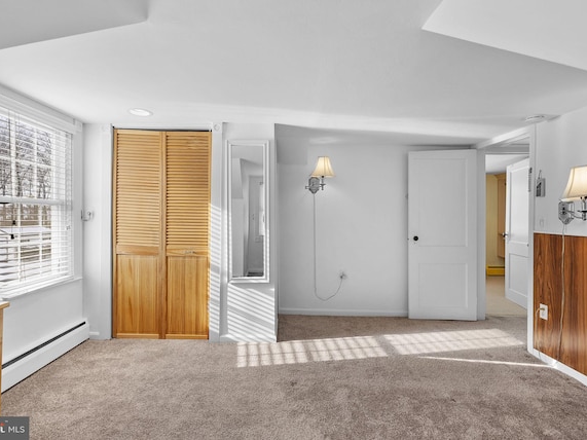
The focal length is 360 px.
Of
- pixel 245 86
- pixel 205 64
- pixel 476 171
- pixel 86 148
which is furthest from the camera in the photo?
pixel 476 171

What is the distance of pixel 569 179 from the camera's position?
289cm

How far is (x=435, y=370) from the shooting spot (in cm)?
309

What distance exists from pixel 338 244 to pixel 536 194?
7.38 ft

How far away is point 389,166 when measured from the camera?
4.79 m

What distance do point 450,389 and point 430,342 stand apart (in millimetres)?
1029

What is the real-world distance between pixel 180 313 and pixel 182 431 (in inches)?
67.0

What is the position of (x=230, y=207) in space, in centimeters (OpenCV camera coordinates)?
(-65, -13, 370)

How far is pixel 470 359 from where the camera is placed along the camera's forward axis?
10.9 feet

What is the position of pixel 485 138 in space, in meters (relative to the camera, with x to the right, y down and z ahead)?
(2.28, -0.97, 4.31)

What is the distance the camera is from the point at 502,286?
6.94 meters

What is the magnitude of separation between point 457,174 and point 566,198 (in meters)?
1.84

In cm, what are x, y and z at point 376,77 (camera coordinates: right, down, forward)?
(56, -96, 243)

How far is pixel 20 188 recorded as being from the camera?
2.90 metres

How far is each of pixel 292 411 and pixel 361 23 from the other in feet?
7.72

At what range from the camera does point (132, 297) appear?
148 inches

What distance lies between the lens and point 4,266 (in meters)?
2.73

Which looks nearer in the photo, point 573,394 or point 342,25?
point 342,25

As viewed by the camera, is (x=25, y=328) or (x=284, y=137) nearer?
(x=25, y=328)

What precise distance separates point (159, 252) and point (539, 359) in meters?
3.84

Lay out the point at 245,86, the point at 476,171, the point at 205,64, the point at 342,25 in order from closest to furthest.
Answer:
the point at 342,25 < the point at 205,64 < the point at 245,86 < the point at 476,171

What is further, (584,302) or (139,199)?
(139,199)

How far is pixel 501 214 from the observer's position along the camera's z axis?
8.19 meters
